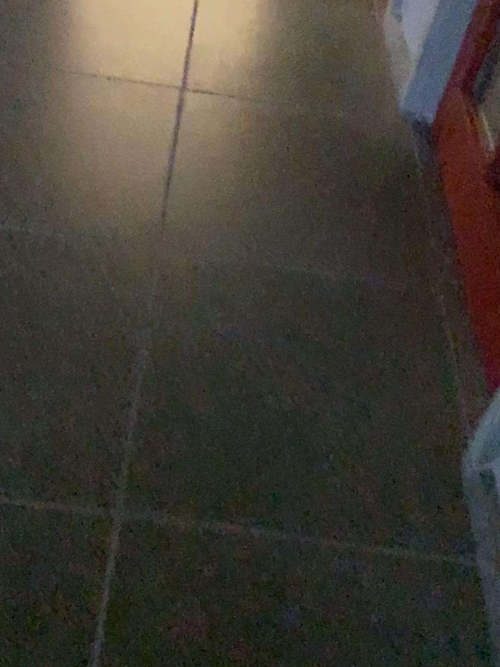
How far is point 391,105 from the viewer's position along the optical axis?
2604 millimetres

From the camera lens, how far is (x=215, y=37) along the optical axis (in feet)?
8.95

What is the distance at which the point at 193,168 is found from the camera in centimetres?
222

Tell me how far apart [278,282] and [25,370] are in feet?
1.98

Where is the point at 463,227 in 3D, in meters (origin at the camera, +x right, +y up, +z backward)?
(0.49, 0.25, -2.09)

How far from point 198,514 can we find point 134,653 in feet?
0.85

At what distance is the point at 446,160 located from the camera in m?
2.22

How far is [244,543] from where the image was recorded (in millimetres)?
1501

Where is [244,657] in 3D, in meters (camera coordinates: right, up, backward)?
(-0.01, -0.49, -1.37)

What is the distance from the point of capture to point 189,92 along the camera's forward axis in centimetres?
247

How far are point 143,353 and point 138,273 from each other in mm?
237

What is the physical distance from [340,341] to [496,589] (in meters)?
0.59

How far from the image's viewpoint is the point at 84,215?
2.02 metres

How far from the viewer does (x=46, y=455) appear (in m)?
1.56

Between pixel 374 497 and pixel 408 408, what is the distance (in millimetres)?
238

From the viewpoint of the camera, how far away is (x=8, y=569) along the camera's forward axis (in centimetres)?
140

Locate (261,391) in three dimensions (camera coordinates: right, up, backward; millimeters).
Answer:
(21, -113, -1746)
